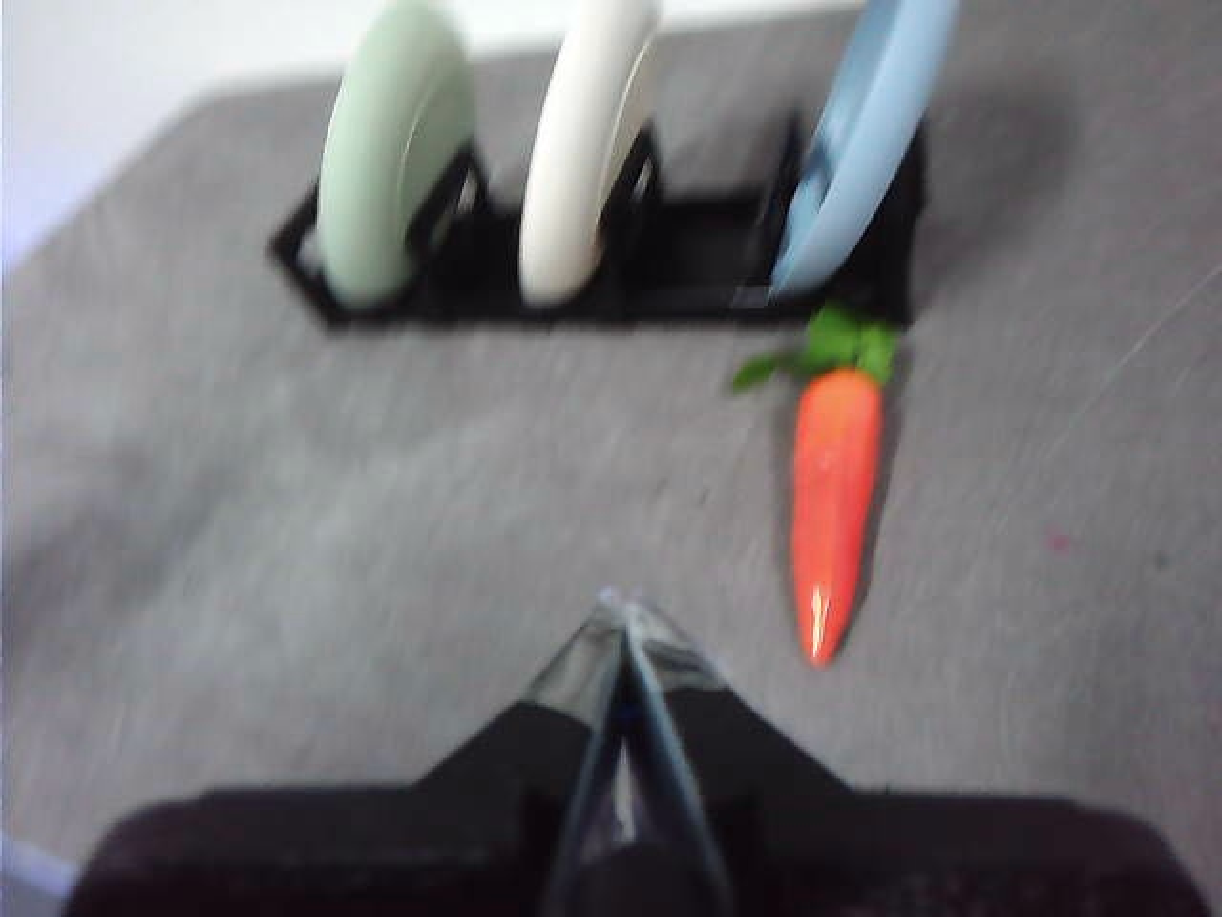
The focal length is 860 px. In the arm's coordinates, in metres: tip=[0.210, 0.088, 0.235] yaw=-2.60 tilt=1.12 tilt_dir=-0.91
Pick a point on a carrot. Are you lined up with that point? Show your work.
Carrot: pixel (846, 354)
Going straight down, the gripper lands: below the image
Error right in the image ≈ 0.068 m
Error up in the image ≈ 0.255 m
Image right, in the arm's axes = (cos(yaw), sin(yaw)) = (cos(-2.60), sin(-2.60)) = (-0.857, -0.516)
Image up, in the arm's axes = (-sin(yaw), cos(yaw)) = (0.516, -0.857)
Move = error right * image right + error up * image up = 0.068 * (-0.857, -0.516) + 0.255 * (0.516, -0.857) = (0.073, -0.254) m
New position = tip + move = (0.210, 0.088) + (0.073, -0.254) = (0.283, -0.166) m
Distance to move = sqrt(0.073^2 + (-0.254)^2) = 0.264 m
Lined up (within 0.02 m)? 0.264 >= 0.02, so no
